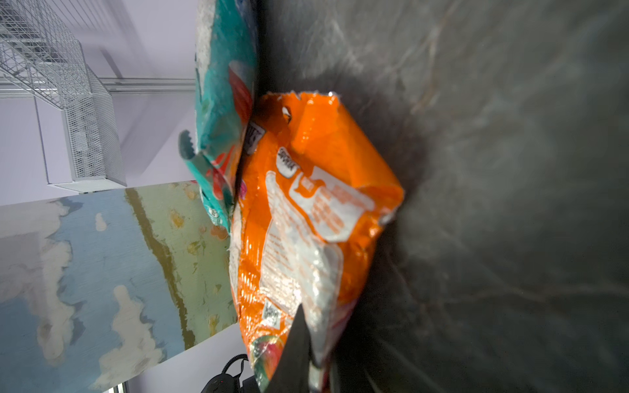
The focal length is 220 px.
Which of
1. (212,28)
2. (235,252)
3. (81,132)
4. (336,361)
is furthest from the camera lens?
(81,132)

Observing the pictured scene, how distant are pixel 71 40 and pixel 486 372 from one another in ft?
2.703

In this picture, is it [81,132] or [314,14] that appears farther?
[81,132]

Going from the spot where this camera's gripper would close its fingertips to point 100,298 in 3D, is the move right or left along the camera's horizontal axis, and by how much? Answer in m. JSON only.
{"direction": "left", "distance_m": 0.205}

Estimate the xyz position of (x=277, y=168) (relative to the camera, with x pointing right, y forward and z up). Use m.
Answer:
(-0.014, 0.077, 0.007)

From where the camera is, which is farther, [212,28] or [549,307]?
[212,28]

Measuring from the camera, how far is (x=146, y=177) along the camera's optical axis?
67.8cm

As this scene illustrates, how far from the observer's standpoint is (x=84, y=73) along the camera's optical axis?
1.688 ft

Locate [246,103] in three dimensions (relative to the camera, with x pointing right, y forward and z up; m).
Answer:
(-0.032, 0.099, 0.036)

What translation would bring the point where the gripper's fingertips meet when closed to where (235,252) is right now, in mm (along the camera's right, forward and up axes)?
(-42, 20, 20)

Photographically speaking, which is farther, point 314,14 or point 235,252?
point 235,252

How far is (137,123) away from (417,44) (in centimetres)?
88.1

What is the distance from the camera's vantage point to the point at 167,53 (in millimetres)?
602

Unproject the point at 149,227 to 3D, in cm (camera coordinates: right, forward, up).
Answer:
(-19.4, 25.4, -4.1)

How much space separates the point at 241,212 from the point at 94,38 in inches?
28.54

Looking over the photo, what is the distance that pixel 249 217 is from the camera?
10.0cm

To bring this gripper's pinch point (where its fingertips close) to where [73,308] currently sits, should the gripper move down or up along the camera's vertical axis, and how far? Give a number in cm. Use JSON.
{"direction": "down", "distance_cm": 4.8}

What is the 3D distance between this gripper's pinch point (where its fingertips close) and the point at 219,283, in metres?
0.240

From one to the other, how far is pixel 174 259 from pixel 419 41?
0.303m

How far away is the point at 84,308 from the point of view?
0.200 metres

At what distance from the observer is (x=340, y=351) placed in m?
0.062

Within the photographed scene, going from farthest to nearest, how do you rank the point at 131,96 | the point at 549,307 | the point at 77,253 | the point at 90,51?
the point at 131,96
the point at 90,51
the point at 77,253
the point at 549,307

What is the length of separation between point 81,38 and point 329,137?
77.9 centimetres

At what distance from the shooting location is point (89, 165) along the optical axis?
1.661 feet

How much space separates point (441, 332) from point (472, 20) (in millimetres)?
58

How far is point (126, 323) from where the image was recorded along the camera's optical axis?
0.217 m

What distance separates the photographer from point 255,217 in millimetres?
95
